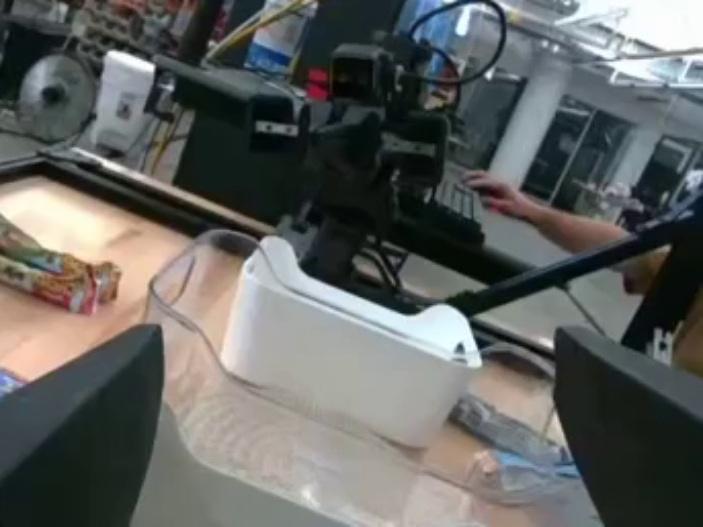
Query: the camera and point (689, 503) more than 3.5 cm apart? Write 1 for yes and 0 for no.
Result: 1
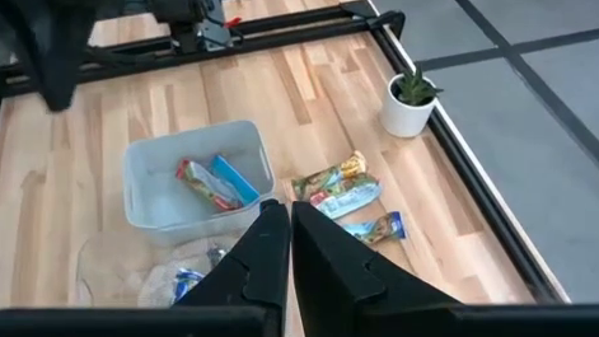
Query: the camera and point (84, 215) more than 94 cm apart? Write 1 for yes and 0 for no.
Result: 0
